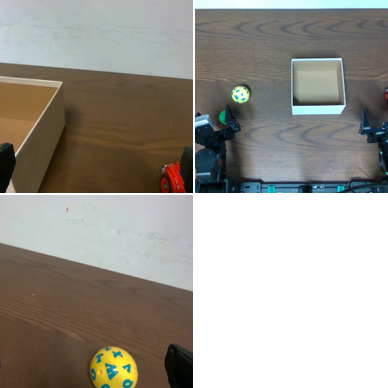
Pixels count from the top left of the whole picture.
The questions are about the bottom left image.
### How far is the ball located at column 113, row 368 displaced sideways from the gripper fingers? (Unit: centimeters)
From here, 4.2 cm to the right.

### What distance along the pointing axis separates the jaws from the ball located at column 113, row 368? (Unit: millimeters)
Still 79 mm.

